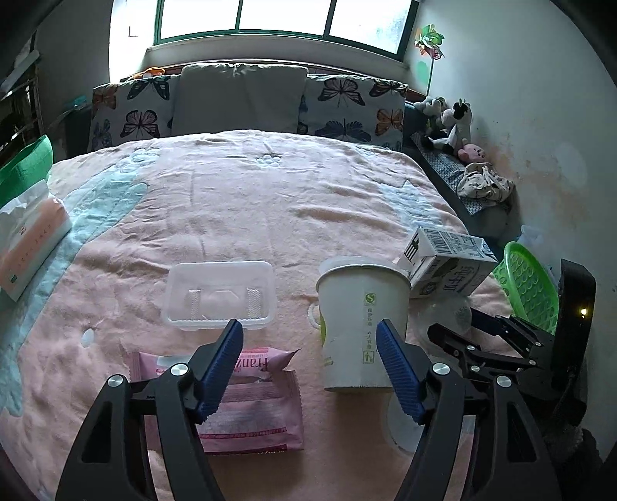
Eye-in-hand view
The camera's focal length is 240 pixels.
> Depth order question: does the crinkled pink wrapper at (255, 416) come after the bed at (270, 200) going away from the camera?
No.
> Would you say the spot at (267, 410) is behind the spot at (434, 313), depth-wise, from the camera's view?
No.
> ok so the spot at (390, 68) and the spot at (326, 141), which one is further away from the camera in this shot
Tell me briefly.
Probably the spot at (390, 68).
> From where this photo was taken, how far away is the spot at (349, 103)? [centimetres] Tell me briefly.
Close to 91.1 cm.
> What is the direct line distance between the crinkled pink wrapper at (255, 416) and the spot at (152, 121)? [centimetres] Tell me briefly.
Looks like 118.9 cm.
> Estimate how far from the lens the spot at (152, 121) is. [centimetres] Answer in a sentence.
It's 76.7 cm away.
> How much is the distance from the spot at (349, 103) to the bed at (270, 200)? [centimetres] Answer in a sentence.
I'd say 93.2 cm.
